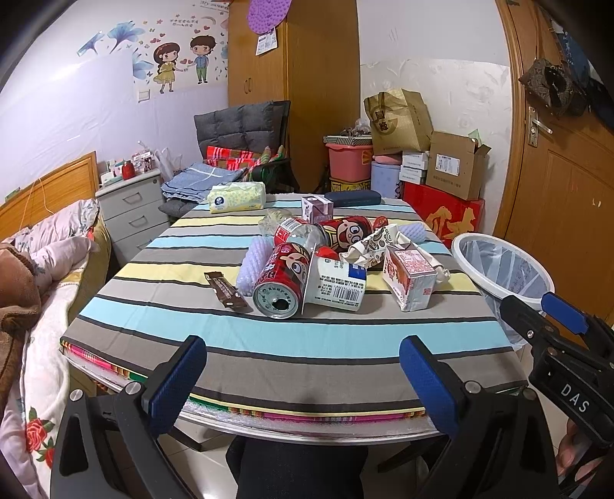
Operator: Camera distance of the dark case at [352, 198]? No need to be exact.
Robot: ~0.54 m
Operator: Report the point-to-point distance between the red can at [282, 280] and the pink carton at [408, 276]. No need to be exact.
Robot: ~0.13 m
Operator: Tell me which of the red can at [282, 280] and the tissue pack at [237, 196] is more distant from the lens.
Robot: The tissue pack
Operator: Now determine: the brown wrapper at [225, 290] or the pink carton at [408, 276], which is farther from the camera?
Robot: The brown wrapper
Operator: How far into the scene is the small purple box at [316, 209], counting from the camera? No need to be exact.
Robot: ~0.35 m
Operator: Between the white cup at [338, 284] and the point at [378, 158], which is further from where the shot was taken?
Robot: The point at [378, 158]
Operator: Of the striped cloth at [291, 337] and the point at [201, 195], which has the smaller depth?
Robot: The striped cloth at [291, 337]
